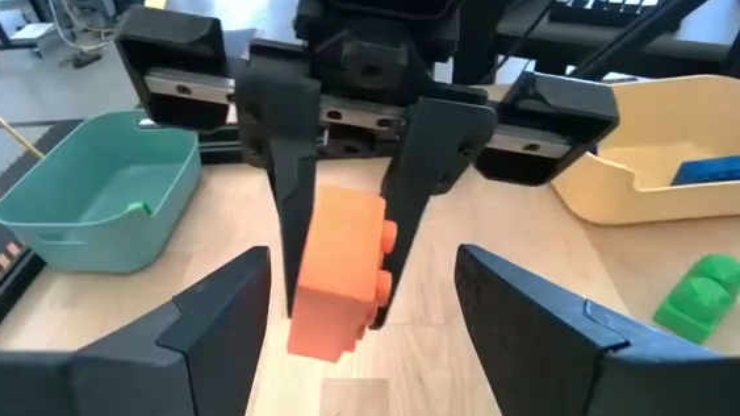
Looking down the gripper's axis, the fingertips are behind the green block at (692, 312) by 15.3cm.
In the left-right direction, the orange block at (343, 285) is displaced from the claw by 0.5cm to the left.
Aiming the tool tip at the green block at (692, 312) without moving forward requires 24.6cm to the right and 11.9cm down.
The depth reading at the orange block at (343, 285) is 10.4cm.
